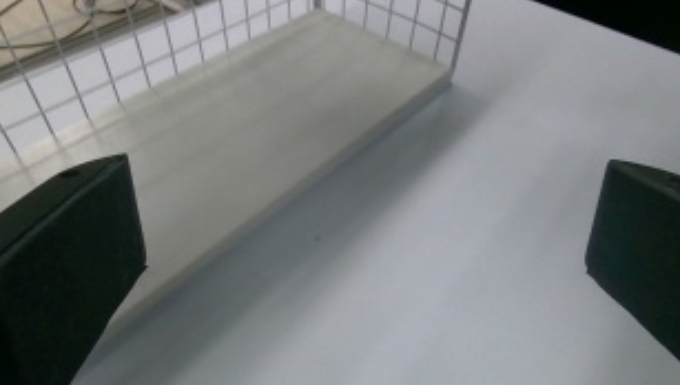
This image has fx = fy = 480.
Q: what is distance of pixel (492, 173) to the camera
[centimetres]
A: approximately 33.5 centimetres
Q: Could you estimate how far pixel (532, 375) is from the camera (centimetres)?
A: approximately 23.8 centimetres
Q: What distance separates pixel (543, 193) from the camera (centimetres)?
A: approximately 32.5 centimetres
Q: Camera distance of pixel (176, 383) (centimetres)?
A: approximately 22.5 centimetres
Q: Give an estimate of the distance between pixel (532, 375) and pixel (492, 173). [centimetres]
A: approximately 14.2 centimetres
